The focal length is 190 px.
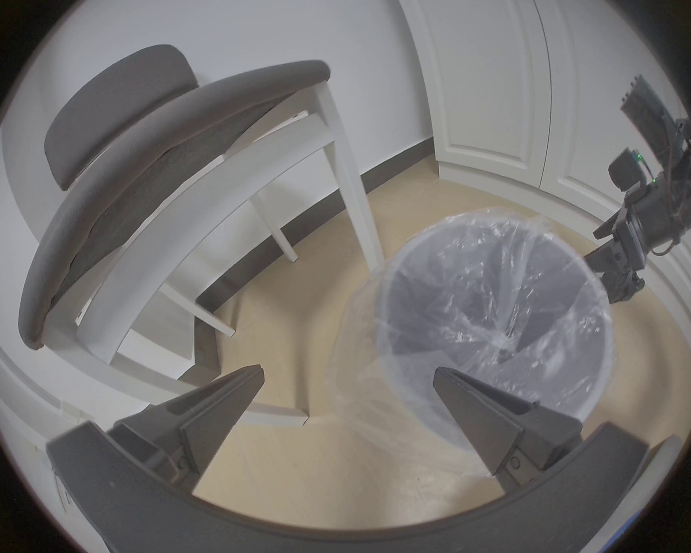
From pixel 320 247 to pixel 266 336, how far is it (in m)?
0.345

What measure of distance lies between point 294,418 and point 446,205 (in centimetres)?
73.9

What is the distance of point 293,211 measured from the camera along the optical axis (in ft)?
2.149

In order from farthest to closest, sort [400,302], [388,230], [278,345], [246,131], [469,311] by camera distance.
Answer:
1. [388,230]
2. [278,345]
3. [246,131]
4. [469,311]
5. [400,302]

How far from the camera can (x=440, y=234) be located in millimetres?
194

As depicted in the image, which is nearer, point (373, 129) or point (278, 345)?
point (278, 345)

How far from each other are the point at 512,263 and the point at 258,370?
26.4 cm

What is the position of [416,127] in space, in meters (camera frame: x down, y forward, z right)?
(-0.727, 0.737, 0.343)

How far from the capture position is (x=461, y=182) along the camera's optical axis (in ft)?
2.060

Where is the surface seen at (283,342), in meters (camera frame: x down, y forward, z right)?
(0.174, 0.466, -0.163)

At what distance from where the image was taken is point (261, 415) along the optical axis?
0.732ft

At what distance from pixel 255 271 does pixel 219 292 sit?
0.528 ft

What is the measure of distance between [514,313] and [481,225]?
0.362 feet

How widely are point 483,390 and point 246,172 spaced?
21.0cm

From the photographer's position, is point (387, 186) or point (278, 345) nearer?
point (278, 345)

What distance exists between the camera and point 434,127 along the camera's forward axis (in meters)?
0.532

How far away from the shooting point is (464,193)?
594mm

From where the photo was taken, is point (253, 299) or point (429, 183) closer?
point (253, 299)

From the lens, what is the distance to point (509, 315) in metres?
0.175

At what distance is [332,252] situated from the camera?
24.47 inches

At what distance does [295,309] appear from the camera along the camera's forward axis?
524 mm

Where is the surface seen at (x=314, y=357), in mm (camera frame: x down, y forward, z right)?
(187, 415, -72)

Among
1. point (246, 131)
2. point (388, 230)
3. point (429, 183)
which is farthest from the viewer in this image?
point (429, 183)
